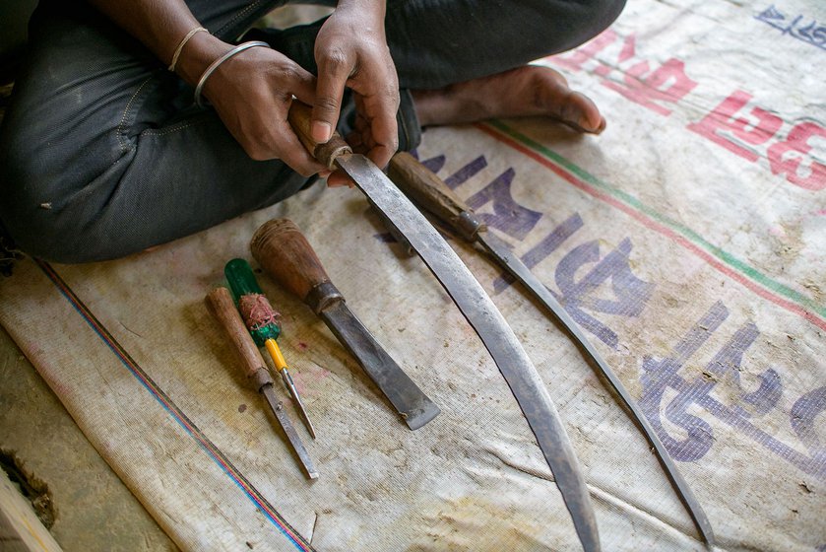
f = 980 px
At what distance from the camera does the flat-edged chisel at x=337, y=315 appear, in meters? 0.889
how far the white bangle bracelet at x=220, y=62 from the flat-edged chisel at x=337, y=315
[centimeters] 24.4
